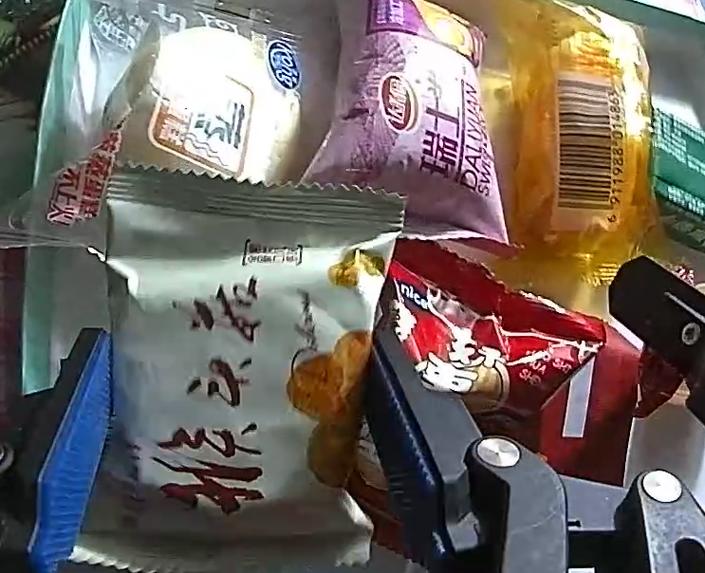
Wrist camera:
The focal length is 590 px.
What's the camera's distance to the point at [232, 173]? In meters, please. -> Around 0.137 meters.
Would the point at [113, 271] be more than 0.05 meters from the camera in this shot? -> Yes
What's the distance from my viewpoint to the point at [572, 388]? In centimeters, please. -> Roughly 16.8 centimeters from the viewpoint.
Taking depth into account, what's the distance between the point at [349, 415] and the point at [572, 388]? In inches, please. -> Around 3.4 inches.
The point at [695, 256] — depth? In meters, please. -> The camera is 0.229 meters from the point at [695, 256].
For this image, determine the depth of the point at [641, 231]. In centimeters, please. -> Around 18.3 centimeters.
